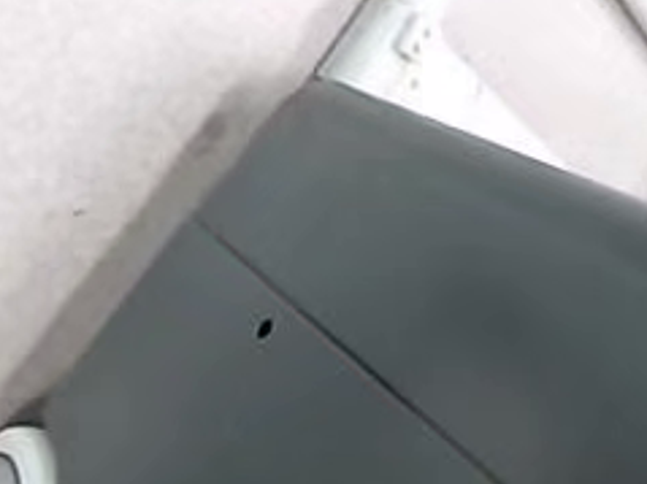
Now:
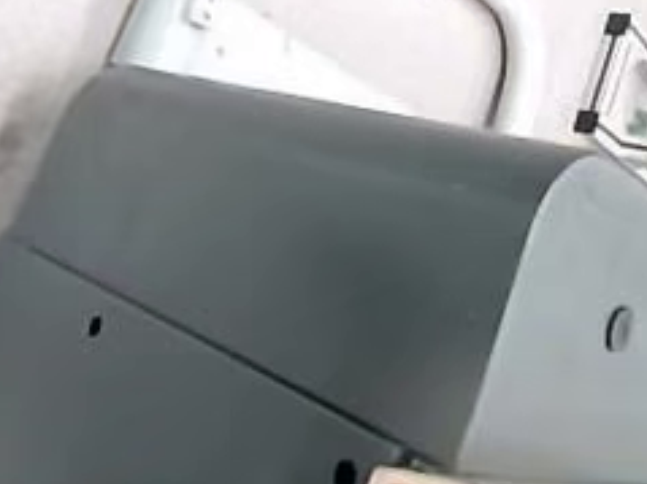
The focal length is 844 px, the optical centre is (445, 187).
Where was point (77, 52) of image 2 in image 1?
[291, 59]
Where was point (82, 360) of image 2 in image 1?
[246, 361]
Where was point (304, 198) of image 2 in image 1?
[499, 254]
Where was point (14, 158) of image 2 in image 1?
[215, 145]
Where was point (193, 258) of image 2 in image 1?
[374, 285]
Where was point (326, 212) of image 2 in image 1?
[519, 273]
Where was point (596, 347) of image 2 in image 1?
out of view
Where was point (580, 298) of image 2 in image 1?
out of view
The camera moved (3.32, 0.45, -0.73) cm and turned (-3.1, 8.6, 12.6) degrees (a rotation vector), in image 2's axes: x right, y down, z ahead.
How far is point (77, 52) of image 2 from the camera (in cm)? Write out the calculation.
Same point in image 1: (291, 59)
Lens distortion: small
Without the rotation = (291, 59) rotated by (3.1, -8.6, -12.6) degrees = (123, 59)
Disparity in x = 123 - 77 = 46 px
Pixels from centre = 123 - 445 = -322 px
Depth = (focal length · move right - pixels from centre · move ahead) / disparity = (844 · 3.32 - (-322) · (-0.73)) / 46 = (2802.08 - 235.06) / 46 = 2567.02 / 46 = 55.8 cm
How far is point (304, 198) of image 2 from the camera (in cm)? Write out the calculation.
Same point in image 1: (499, 254)
Lens distortion: small
Without the rotation = (499, 254) rotated by (3.1, -8.6, -12.6) degrees = (381, 209)
Disparity in x = 381 - 304 = 77 px
Pixels from centre = 381 - 445 = -64 px
Depth = (focal length · move right - pixels from centre · move ahead) / disparity = (844 · 3.32 - (-64) · (-0.73)) / 77 = (2802.08 - 46.72) / 77 = 2755.36 / 77 = 35.8 cm
